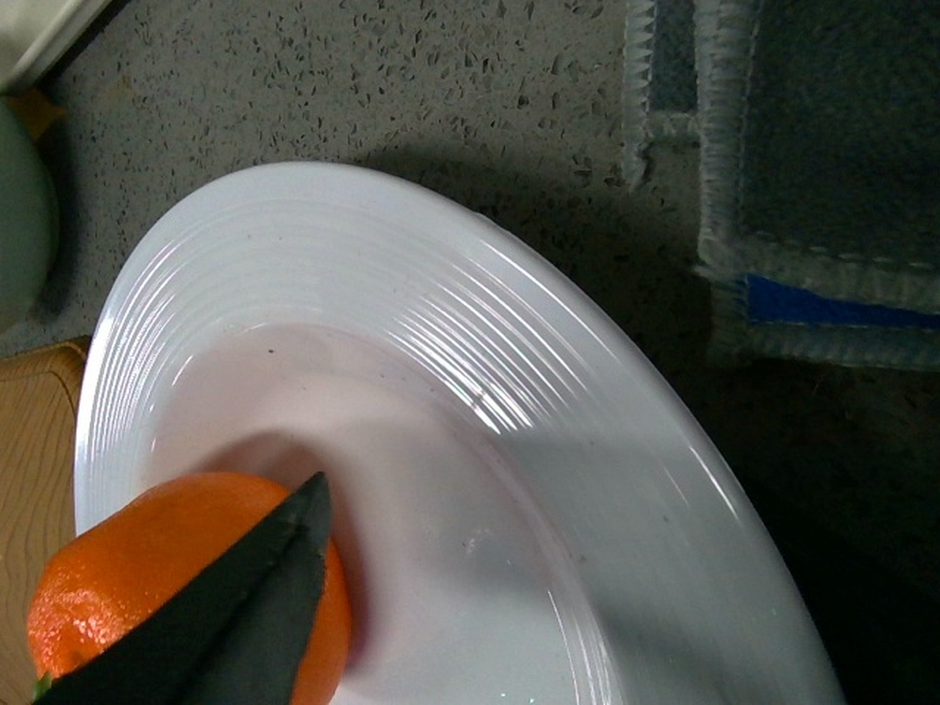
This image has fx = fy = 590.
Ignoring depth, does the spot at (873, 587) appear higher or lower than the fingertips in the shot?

lower

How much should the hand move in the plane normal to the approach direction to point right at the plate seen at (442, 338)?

1.2 cm left; 2.5 cm up

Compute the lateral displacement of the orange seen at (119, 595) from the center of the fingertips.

8.1 cm left

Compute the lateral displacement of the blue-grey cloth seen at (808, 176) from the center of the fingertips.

3.8 cm right

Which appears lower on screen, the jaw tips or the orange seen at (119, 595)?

the orange seen at (119, 595)

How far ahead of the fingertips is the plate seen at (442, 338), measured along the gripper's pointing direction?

0.9 cm

